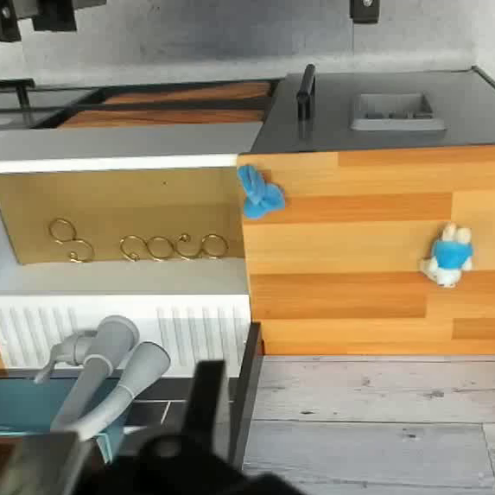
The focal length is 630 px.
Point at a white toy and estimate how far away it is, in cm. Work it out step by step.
Position in the image: (447, 264)
Edges: (435, 281), (469, 230)
Size in the image = √((469 - 435)² + (281 - 230)²) = 61 px
Physical size ≈ 6.6 cm
Distance from the camera = focal length × physical size / size in the image = 630 × 6.6 / 61 = 68.2 cm
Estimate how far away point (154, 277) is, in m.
0.797
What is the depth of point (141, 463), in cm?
11.0
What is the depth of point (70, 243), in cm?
82.8
